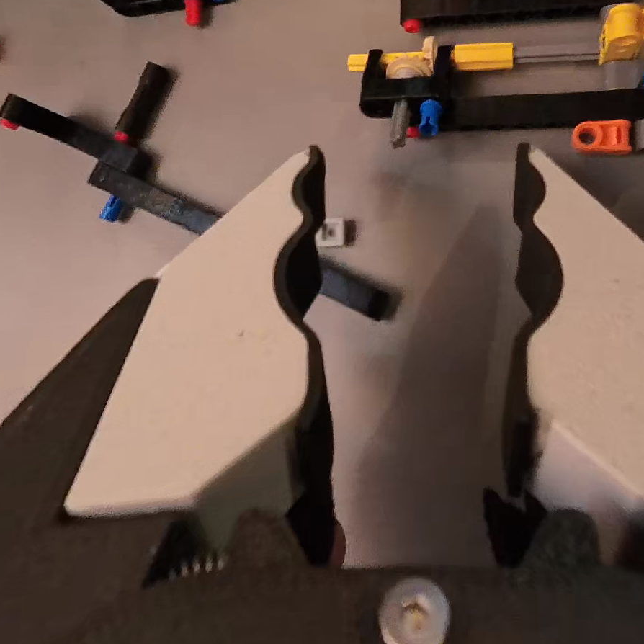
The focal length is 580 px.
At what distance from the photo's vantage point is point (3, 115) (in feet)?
0.585

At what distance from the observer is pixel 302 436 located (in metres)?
0.076

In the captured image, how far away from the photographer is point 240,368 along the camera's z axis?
8.2 centimetres

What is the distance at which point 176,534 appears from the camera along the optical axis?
0.069 meters

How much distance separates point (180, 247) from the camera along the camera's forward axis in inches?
7.33

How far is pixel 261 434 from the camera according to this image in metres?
0.074

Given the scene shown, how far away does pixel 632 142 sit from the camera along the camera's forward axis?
138mm

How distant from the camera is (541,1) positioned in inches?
5.39
